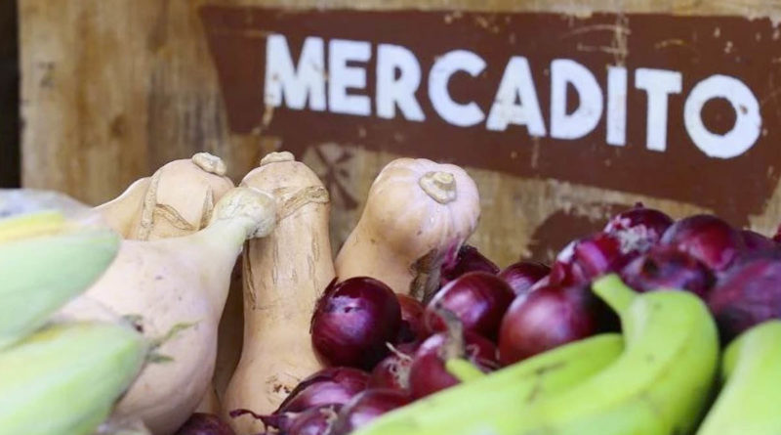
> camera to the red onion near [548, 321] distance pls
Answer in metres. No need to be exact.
1.22 metres.
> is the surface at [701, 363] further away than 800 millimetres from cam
Yes.
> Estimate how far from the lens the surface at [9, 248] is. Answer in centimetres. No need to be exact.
121 centimetres.
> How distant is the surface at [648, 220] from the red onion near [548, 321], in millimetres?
162 millimetres.
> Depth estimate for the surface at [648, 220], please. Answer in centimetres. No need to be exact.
134 centimetres.
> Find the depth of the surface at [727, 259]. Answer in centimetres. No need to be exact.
127 centimetres.
